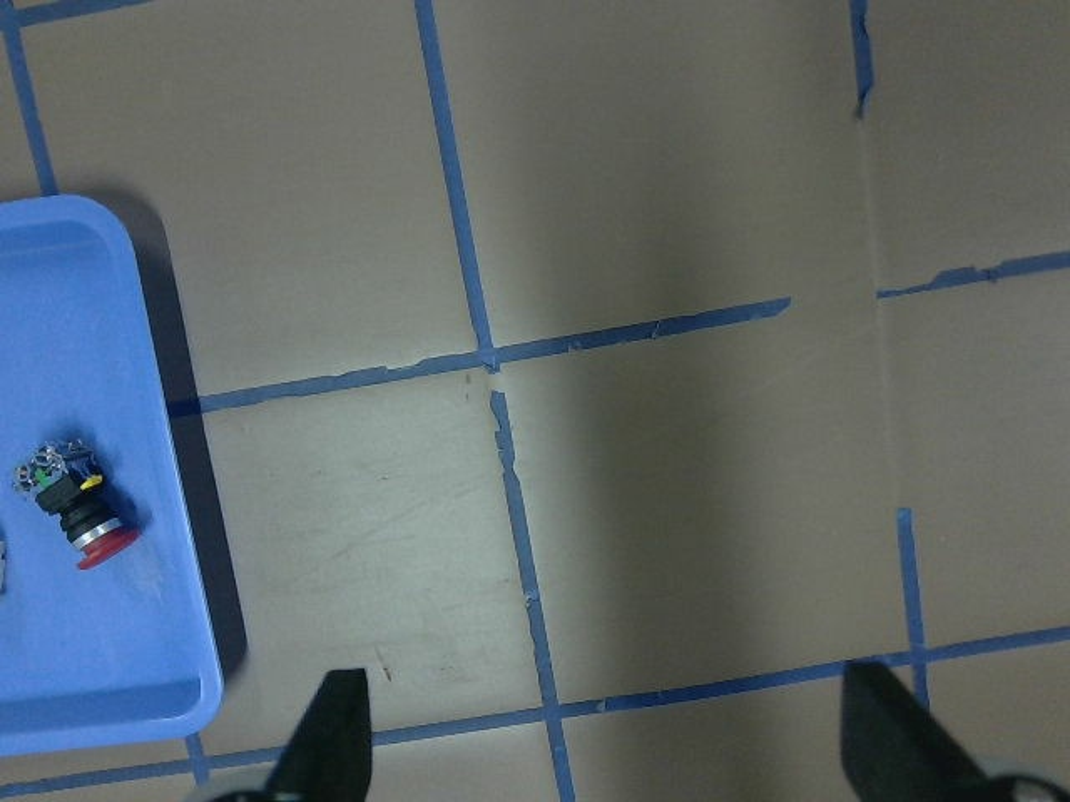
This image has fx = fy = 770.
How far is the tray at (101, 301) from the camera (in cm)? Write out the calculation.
Real size: about 32.7 cm
Opposite edges: (111, 214), (111, 742)
Size in the image = 742 - 214 = 528 px
Depth = focal length * real size / size in the image = 770 * 32.7 / 528 = 47.7 cm
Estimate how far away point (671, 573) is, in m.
0.496
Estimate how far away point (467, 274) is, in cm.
46.7
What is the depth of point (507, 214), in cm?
46.1
